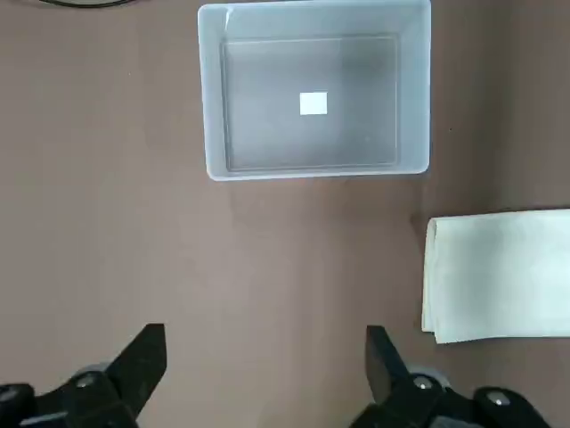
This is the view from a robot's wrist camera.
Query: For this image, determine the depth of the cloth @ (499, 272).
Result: 0.605 meters.
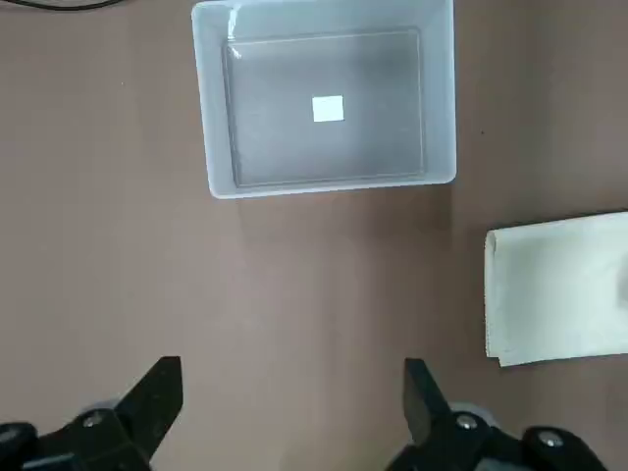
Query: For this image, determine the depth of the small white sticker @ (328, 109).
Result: 0.580 meters.
